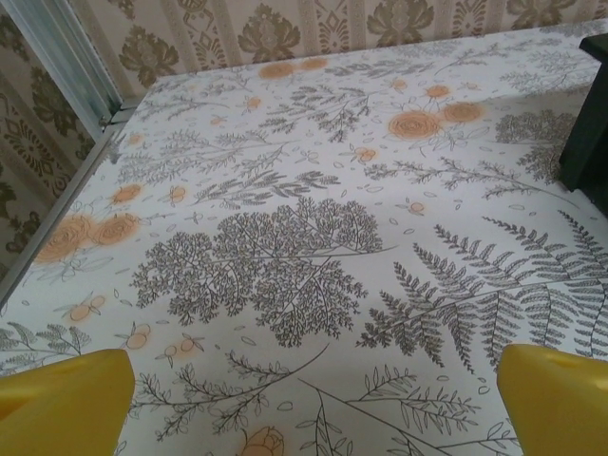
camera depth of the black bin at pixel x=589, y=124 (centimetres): 20.4
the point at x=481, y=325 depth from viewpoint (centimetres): 17.8
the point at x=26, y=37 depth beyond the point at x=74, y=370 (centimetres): 28.5
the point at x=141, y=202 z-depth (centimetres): 28.2
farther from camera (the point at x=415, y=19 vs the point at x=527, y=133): point at x=415, y=19
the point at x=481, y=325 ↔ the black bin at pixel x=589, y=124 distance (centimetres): 13.0
